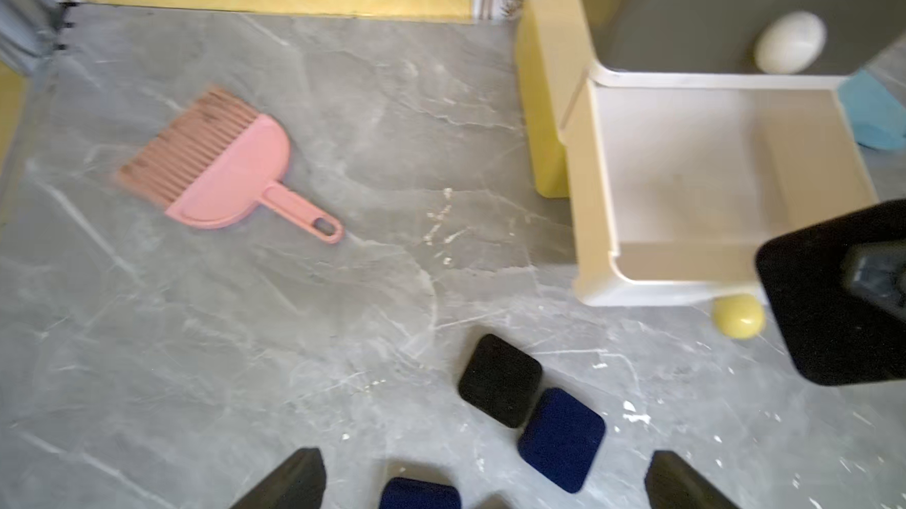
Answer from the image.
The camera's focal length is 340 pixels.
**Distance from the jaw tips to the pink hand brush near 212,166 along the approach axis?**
approximately 25.8 centimetres

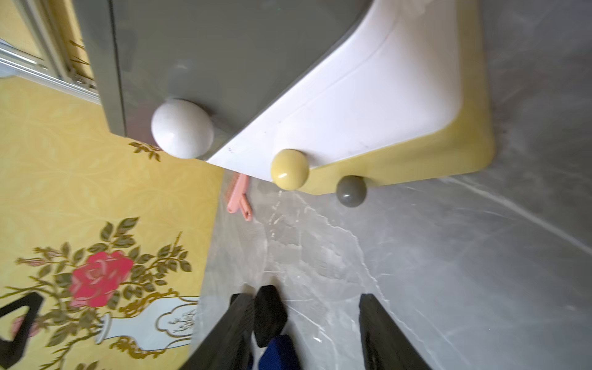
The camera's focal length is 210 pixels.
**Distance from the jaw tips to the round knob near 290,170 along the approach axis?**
approximately 7.6 centimetres

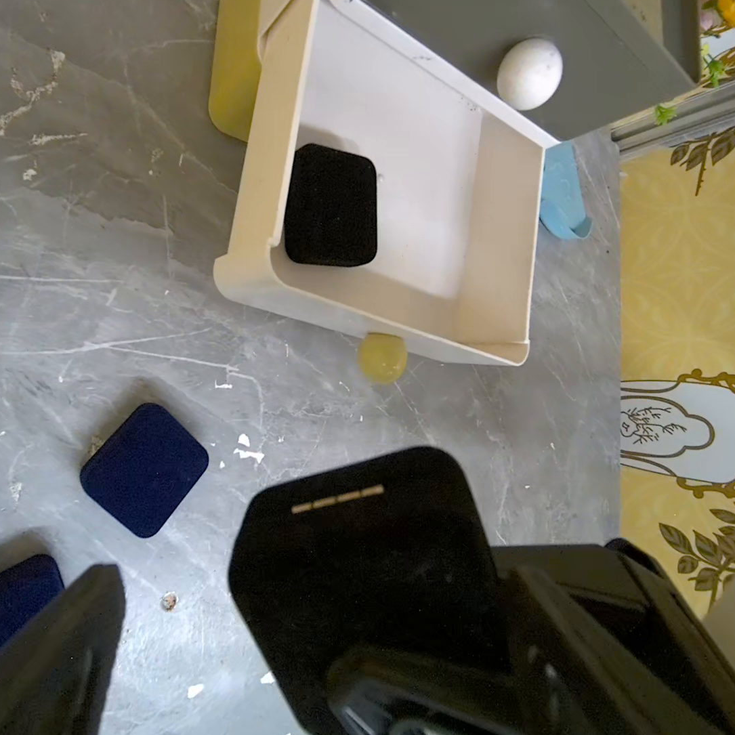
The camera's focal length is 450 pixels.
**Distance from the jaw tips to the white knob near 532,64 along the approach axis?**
approximately 18.9 centimetres

